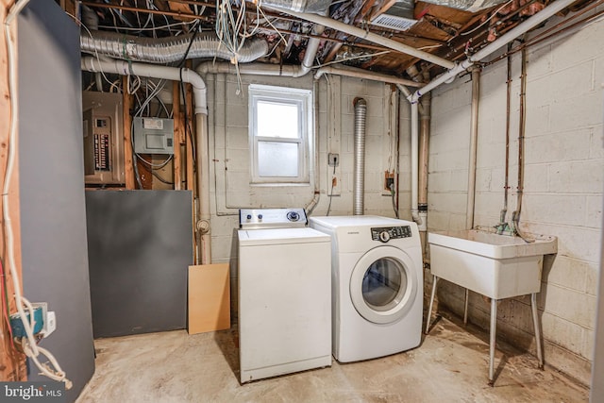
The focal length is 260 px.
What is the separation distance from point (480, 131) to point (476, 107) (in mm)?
213

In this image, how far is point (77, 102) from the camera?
1.51 m

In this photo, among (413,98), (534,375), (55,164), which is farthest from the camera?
(413,98)

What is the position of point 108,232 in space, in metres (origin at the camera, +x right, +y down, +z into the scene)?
(-1.49, 0.24, 2.03)

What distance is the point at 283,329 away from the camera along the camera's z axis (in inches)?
64.7

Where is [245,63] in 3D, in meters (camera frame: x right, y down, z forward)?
(-0.50, -1.22, 2.32)

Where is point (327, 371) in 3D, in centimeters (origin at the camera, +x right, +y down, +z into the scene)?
(17, 110, 171)

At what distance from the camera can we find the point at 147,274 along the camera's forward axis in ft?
6.93

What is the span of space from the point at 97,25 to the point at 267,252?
2104 millimetres

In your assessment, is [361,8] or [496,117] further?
[496,117]

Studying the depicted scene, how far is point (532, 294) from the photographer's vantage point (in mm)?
1702

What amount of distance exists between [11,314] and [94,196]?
3.99ft

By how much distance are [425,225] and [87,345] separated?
292 centimetres

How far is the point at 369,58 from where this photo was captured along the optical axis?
7.88ft

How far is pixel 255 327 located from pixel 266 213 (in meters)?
1.00

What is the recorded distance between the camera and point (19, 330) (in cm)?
99

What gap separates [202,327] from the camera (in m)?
2.18

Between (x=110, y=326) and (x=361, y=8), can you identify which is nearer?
(x=361, y=8)

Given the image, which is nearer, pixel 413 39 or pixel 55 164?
pixel 55 164

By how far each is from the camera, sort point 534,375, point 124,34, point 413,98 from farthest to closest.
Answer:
point 413,98, point 124,34, point 534,375

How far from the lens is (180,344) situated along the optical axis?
200 centimetres

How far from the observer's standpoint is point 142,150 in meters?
2.21

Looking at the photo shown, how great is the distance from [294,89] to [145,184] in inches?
63.3
